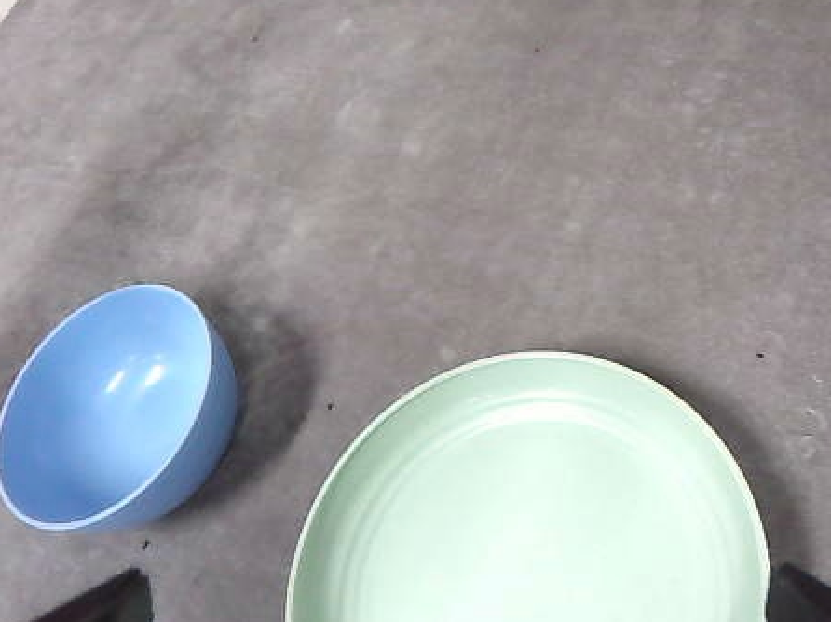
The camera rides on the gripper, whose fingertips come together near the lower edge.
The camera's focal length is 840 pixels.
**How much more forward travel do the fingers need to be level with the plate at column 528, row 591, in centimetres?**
18.9 cm

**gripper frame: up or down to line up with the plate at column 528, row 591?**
down

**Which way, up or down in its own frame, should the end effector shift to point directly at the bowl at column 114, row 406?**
down

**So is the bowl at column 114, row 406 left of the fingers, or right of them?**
left

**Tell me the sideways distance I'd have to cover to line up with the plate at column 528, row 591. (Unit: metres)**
0.028 m right

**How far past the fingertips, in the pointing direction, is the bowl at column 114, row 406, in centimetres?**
34.2 cm

